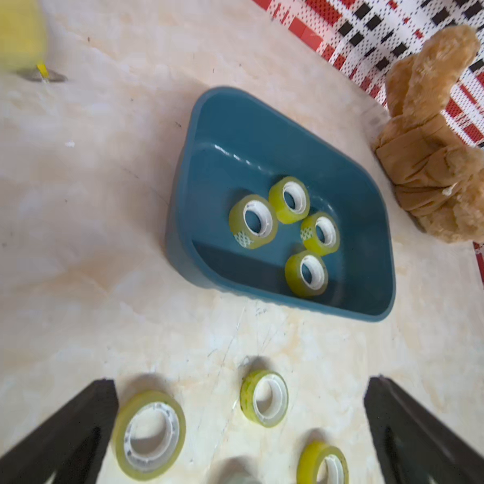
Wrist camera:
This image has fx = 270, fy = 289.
The left/right gap between the gripper fingers and the yellowish tape roll near column 320, row 452 measures 0.072 m to the right.
Pointing the TCP at the yellowish tape roll near column 320, row 452 means moving it in the image down.
